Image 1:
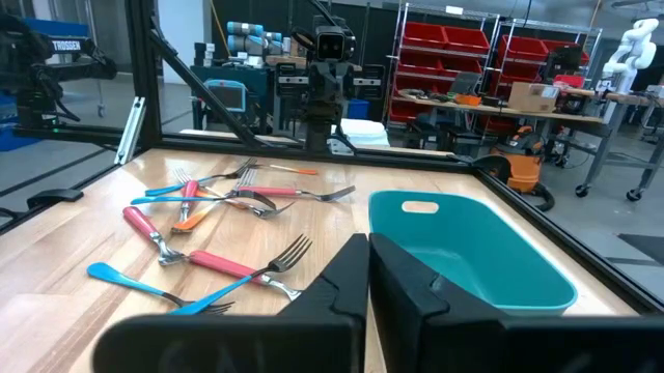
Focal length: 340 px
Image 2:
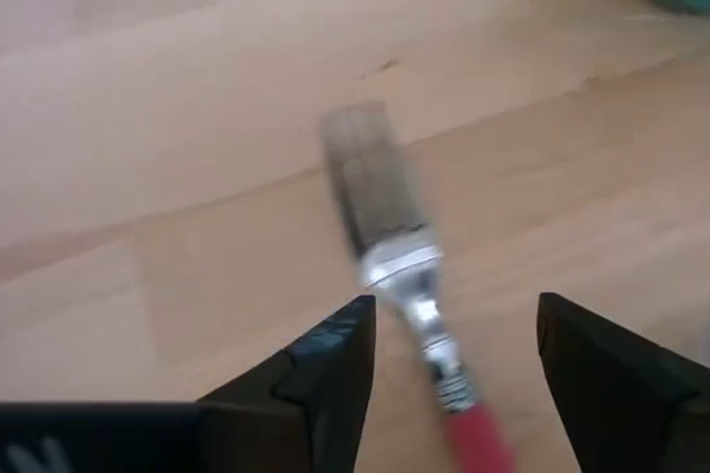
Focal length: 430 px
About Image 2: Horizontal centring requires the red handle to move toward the left.
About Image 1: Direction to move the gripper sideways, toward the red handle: left.
